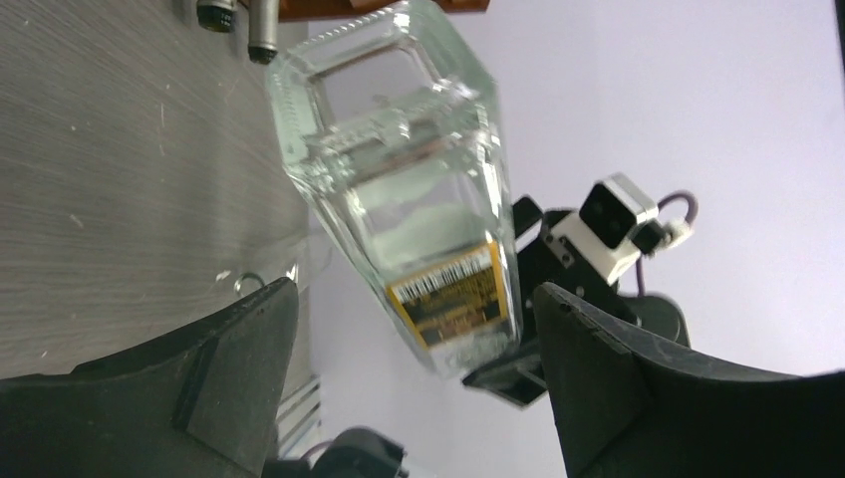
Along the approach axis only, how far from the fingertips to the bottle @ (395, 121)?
That'd be 1.3 in.
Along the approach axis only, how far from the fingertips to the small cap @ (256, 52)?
That'd be 13.2 in.
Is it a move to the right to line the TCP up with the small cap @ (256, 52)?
No.
